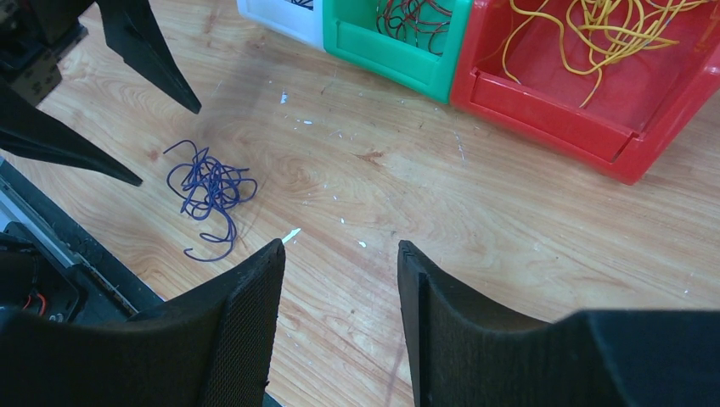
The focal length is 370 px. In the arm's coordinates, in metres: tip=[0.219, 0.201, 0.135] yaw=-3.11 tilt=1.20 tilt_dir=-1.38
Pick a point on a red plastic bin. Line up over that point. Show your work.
Red plastic bin: at (615, 133)
Spot straight below the gripper: (416, 277)
Offset right in the picture ≈ 0.123 m
Offset up in the picture ≈ 0.066 m
Picture right, in the arm's axes = (cos(yaw), sin(yaw)) = (cos(-3.11), sin(-3.11)) = (-1.000, -0.032)
Picture up, in the arm's axes = (-sin(yaw), cos(yaw)) = (0.032, -1.000)
Move = offset right × picture right + offset up × picture up = 0.123 × (-1.000, -0.032) + 0.066 × (0.032, -1.000) = (-0.121, -0.070) m
New position = tip + move = (0.219, 0.201) + (-0.121, -0.070) = (0.098, 0.131) m
Length of the move = √((-0.121)² + (-0.070)²) = 0.140 m
Lined up before moving (within 0.02 m)? 0.140 ≥ 0.02, so no
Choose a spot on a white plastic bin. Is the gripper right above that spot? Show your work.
White plastic bin: at (289, 19)
Spot straight below the gripper: (416, 277)
Offset right in the picture ≈ -0.091 m
Offset up in the picture ≈ 0.221 m
Picture right, in the arm's axes = (cos(yaw), sin(yaw)) = (cos(-3.11), sin(-3.11)) = (-1.000, -0.032)
Picture up, in the arm's axes = (-sin(yaw), cos(yaw)) = (0.032, -1.000)
Move = offset right × picture right + offset up × picture up = -0.091 × (-1.000, -0.032) + 0.221 × (0.032, -1.000) = (0.098, -0.218) m
New position = tip + move = (0.219, 0.201) + (0.098, -0.218) = (0.317, -0.017) m
Length of the move = √(0.098² + (-0.218)²) = 0.239 m
Lined up (within 0.02 m)? 0.239 ≥ 0.02, so no
